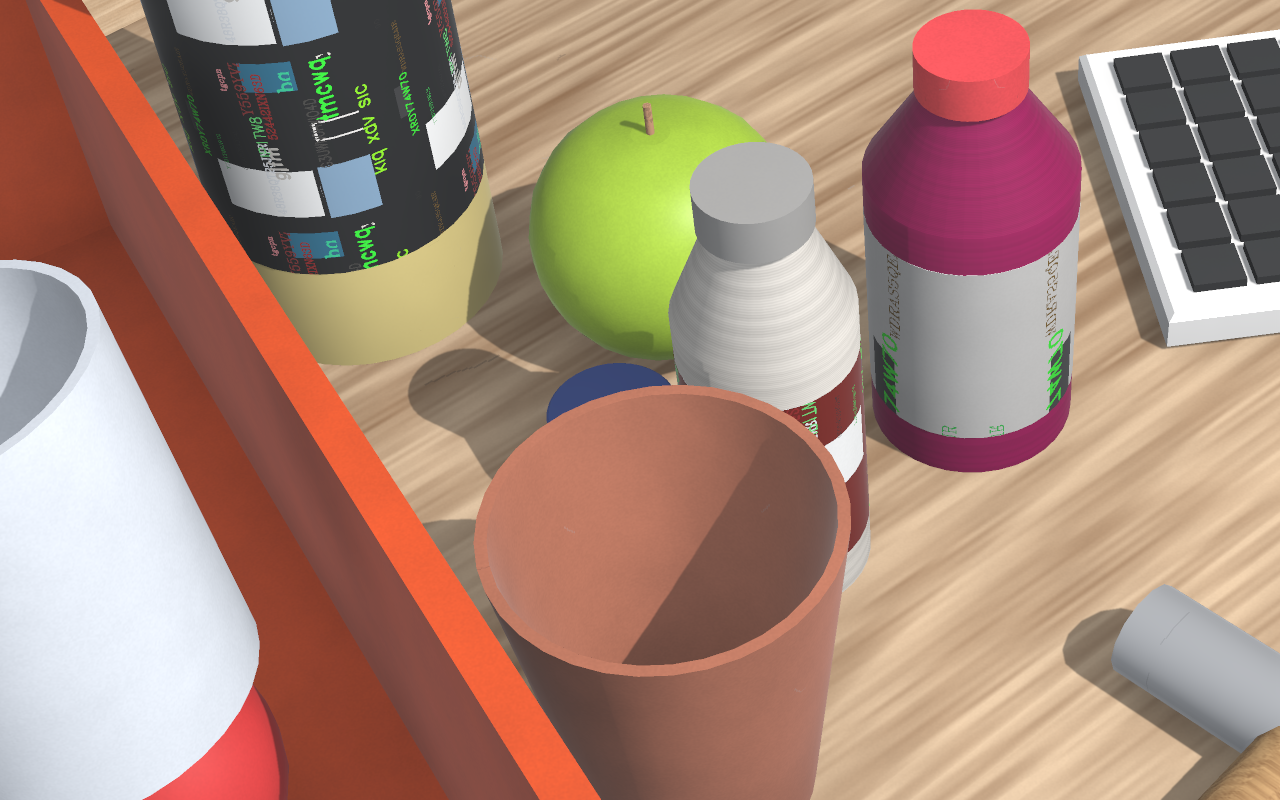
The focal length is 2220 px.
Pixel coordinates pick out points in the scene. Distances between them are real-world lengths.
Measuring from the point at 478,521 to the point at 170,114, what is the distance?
341mm

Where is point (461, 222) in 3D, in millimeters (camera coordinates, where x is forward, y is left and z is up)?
(689, 55, 55)

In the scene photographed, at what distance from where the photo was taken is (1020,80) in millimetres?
566

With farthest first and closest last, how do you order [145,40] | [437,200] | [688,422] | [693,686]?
[145,40]
[437,200]
[688,422]
[693,686]

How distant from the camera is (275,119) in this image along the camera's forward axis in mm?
631

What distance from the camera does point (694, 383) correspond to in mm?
565

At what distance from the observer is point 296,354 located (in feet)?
1.76

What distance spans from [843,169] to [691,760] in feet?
0.94

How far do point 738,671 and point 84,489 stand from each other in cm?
14.6

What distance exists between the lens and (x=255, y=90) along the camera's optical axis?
24.59 inches

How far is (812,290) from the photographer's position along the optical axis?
545 millimetres

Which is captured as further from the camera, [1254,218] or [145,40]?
[145,40]

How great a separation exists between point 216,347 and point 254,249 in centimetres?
6.3

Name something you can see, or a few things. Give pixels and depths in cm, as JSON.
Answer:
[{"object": "bottle", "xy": [971, 253], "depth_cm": 58.3}]

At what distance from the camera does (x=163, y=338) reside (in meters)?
0.72

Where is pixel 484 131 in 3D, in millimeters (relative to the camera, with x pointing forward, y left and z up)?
(778, 55, 94)

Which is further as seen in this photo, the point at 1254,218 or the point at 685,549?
the point at 1254,218

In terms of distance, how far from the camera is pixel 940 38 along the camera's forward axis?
0.57 m
